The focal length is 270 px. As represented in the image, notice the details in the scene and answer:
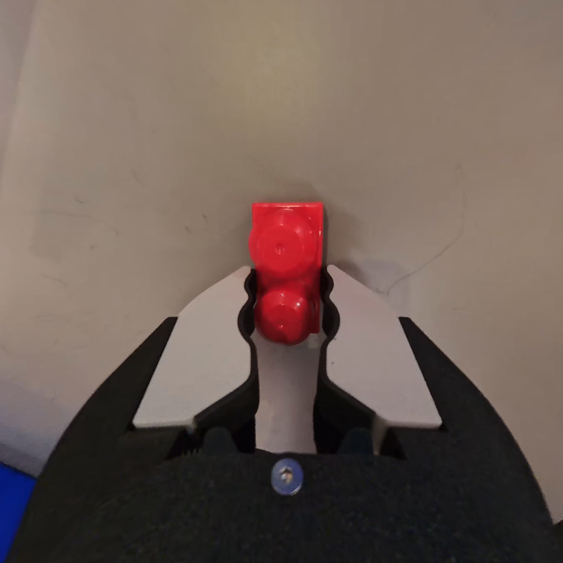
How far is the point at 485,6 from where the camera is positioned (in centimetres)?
10.6

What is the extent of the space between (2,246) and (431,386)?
0.747ft

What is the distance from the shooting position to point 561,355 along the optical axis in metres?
0.145

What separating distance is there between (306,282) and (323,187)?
0.050m

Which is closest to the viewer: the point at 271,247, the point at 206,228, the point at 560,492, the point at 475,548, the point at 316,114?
the point at 475,548

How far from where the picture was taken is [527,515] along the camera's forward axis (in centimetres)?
4.5

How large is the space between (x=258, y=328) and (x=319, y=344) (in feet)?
0.187

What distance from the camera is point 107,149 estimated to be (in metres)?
0.140

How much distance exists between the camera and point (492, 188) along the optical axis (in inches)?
4.90

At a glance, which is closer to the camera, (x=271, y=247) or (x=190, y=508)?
(x=190, y=508)

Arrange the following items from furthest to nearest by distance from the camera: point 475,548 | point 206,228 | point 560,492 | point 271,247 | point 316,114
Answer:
1. point 560,492
2. point 206,228
3. point 316,114
4. point 271,247
5. point 475,548

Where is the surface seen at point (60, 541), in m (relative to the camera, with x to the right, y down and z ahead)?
(-0.036, 0.042, 0.044)

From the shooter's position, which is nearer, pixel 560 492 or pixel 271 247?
pixel 271 247

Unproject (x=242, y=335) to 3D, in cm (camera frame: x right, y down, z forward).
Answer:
(-1.2, 1.7, 8.6)

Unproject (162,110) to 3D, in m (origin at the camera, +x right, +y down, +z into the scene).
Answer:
(-0.056, -0.081, 0.132)

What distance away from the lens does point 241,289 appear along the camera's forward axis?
0.108 m

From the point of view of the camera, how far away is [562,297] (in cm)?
13.5

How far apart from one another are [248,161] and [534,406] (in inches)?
8.56

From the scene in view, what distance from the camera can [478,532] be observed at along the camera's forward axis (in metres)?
0.040

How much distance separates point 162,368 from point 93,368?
0.489 feet

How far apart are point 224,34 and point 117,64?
5.1cm

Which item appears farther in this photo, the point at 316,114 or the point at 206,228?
the point at 206,228

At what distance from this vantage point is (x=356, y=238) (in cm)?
13.9
